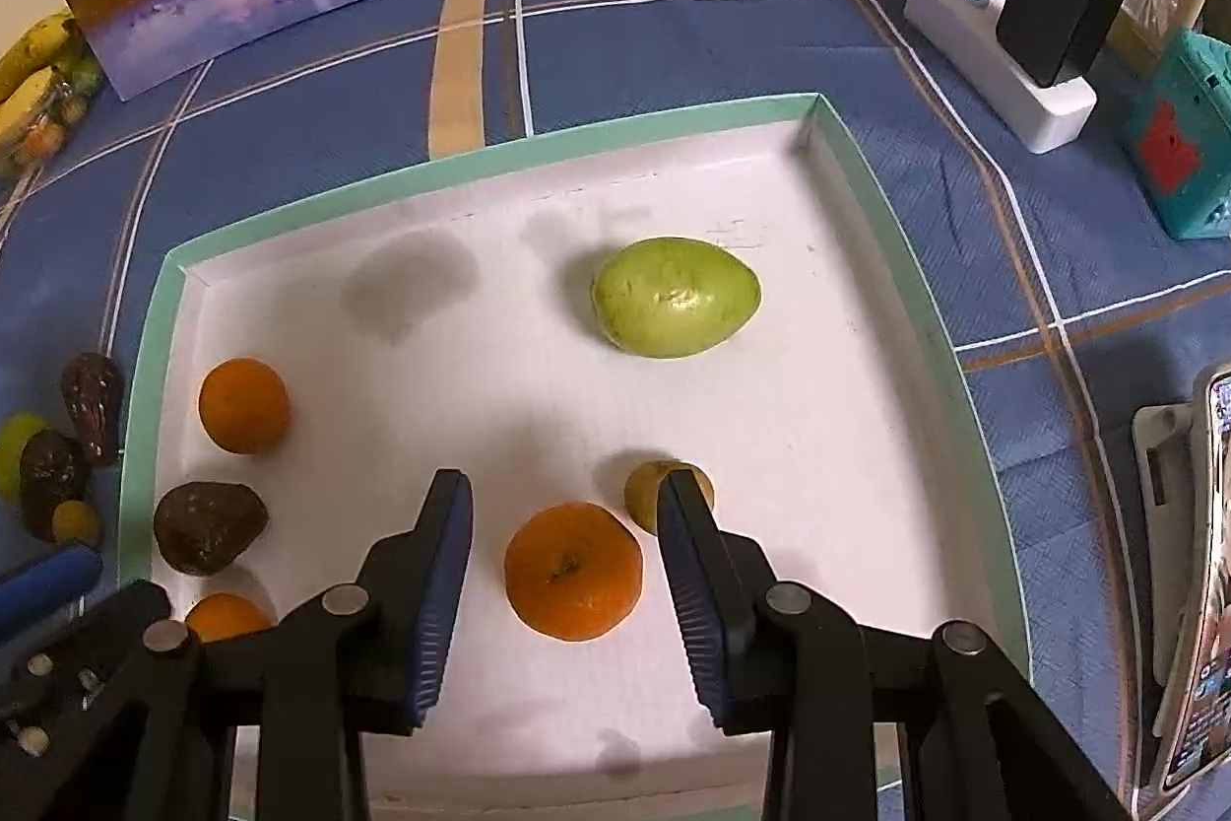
If the green fruit near (x=675, y=296) were moved to the other side of the white power strip, which way would it travel in the picture, right or left? -> Right.
If the green fruit near (x=675, y=296) were nudged slightly to the right from the camera's view, would the green fruit near (x=675, y=296) and the white power strip end up further apart or closer together? -> Closer together.
